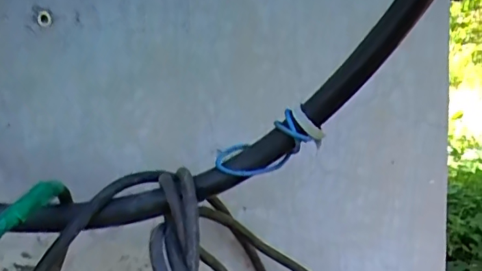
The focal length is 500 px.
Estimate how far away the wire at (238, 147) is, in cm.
34.9
